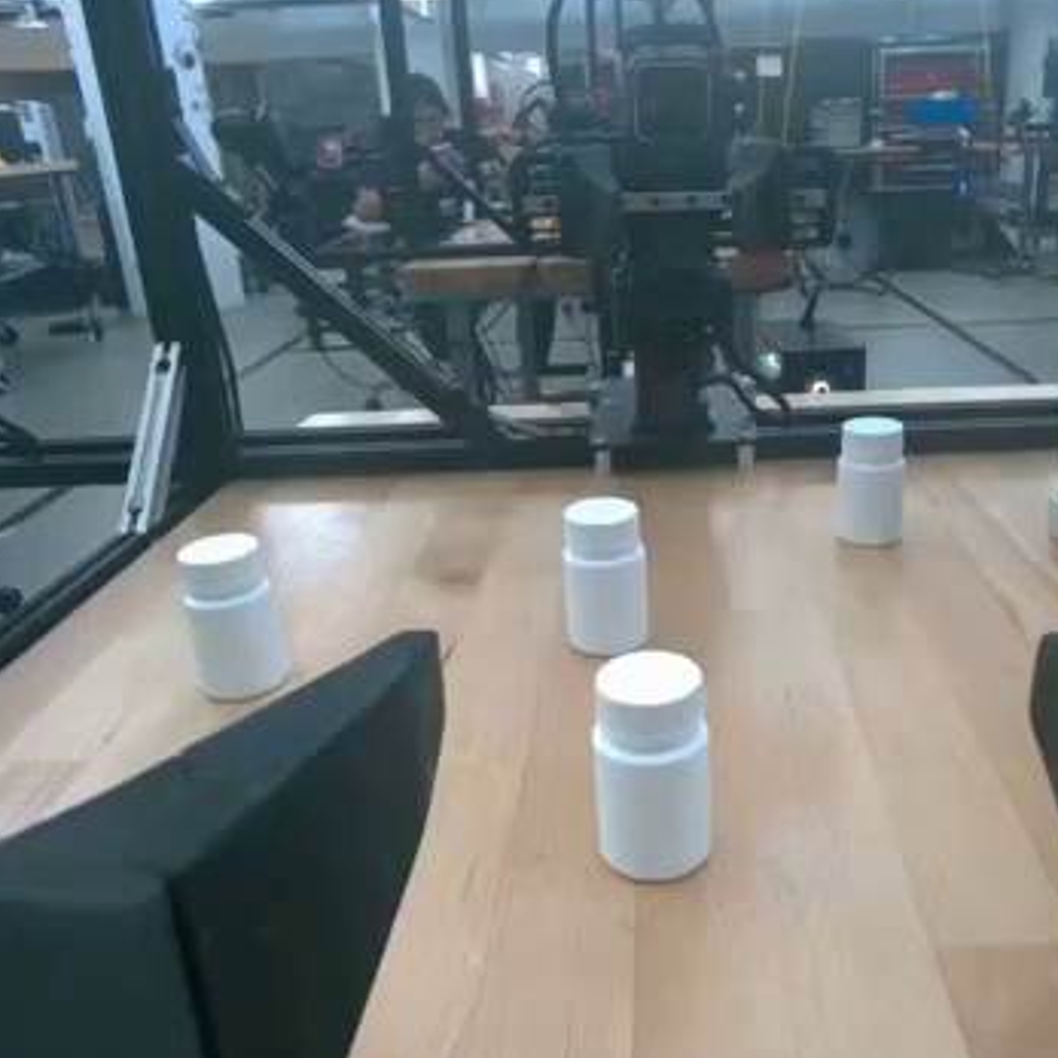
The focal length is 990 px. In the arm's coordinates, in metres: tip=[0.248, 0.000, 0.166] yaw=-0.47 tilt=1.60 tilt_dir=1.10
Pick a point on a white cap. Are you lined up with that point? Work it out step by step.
White cap: at (647, 678)
Spot straight below the gripper: below the image
Error right in the image ≈ -0.017 m
Error up in the image ≈ 0.202 m
Image right, in the arm's axes = (cos(yaw), sin(yaw)) = (cos(-0.47), sin(-0.47)) = (0.892, -0.453)
Image up, in the arm's axes = (-sin(yaw), cos(yaw)) = (0.453, 0.892)
Move = error right * image right + error up * image up = -0.017 * (0.892, -0.453) + 0.202 * (0.453, 0.892) = (0.076, 0.188) m
New position = tip + move = (0.248, 0.000) + (0.076, 0.188) = (0.324, 0.188) m
Length of the move = sqrt(0.076^2 + 0.188^2) = 0.203 m
Lined up (within 0.02 m)? 0.203 >= 0.02, so no
